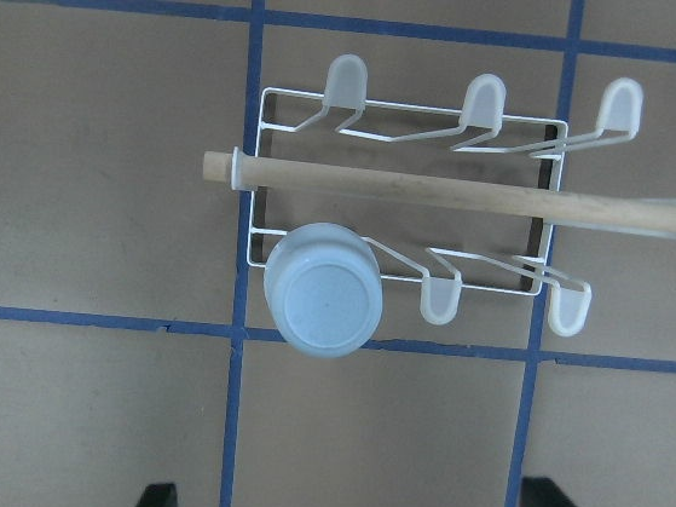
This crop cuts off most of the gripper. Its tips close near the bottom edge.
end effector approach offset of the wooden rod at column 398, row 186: 11 cm.
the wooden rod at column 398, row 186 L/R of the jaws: Right.
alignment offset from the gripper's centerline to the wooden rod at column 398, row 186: Right by 3 cm; up by 9 cm.
